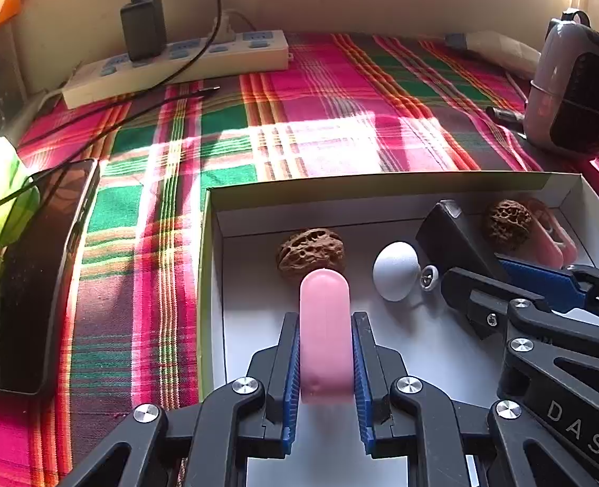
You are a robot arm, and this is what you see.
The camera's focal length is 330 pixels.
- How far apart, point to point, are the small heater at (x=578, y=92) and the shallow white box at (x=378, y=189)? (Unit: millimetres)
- 217mm.
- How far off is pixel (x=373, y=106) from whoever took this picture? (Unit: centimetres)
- 25.3cm.
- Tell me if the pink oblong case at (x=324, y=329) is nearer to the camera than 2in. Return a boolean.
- False
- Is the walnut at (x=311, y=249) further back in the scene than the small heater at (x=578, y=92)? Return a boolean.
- False
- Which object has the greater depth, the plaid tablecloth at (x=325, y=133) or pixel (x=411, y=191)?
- The plaid tablecloth at (x=325, y=133).
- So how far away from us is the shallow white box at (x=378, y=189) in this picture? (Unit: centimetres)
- 15.2cm.
